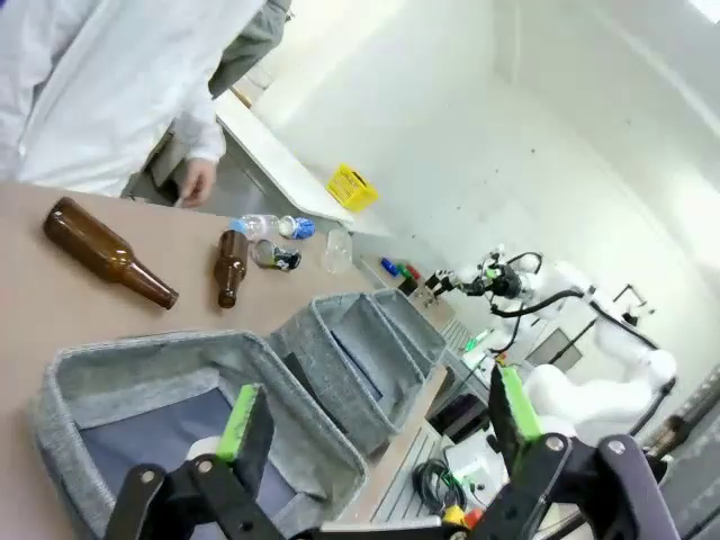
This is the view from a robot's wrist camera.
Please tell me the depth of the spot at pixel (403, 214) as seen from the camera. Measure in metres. 3.42 m
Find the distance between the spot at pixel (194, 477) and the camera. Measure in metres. 0.09 m
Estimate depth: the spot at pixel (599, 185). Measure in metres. 2.87 m
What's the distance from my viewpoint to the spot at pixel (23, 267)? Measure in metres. 0.32 m
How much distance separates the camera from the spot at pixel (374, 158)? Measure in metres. 3.09 m
